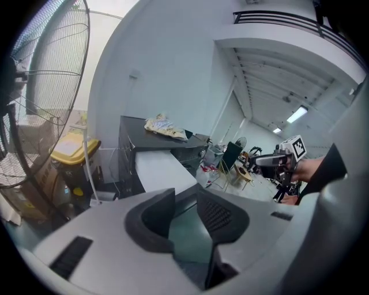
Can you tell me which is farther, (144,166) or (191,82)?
(191,82)

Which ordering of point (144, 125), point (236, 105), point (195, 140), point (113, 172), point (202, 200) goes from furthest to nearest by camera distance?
point (236, 105)
point (113, 172)
point (195, 140)
point (144, 125)
point (202, 200)

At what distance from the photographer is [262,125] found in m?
3.920

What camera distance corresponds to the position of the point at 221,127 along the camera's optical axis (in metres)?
3.024

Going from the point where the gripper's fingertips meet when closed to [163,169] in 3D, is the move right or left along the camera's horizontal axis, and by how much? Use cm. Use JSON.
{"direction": "left", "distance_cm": 8.5}

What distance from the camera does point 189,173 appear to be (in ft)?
1.175

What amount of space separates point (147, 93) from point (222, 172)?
2832 mm

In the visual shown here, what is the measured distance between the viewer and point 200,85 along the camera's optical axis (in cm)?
120.5

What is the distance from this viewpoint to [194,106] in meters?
1.369

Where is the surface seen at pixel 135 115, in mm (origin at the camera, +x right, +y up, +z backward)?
(-549, 354, -861)

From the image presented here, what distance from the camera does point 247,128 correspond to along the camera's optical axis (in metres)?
4.461

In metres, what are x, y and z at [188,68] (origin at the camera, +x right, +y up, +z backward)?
(0.051, 1.040, -0.916)

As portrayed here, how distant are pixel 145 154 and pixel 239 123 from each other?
5252mm

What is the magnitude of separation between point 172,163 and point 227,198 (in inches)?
12.53

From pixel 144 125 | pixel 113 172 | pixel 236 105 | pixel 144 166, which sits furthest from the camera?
pixel 236 105

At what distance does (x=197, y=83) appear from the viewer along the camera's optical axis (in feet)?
3.742

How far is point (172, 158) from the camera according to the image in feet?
1.318

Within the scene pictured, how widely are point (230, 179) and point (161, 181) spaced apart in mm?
2838

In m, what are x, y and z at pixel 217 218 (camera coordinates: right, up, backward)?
(0.029, -0.064, -0.061)

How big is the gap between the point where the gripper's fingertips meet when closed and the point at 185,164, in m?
0.481

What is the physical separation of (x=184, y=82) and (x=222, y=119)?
2128 millimetres

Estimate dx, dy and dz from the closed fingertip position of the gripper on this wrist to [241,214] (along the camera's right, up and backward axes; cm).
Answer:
(2.9, 0.9, 6.8)

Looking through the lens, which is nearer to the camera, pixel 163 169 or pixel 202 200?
pixel 202 200

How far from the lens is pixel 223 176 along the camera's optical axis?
8.276ft

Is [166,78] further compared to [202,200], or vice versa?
[166,78]

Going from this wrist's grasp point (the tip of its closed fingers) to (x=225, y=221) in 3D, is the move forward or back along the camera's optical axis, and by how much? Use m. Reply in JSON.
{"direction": "back", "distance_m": 0.058}

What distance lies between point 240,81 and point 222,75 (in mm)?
1028
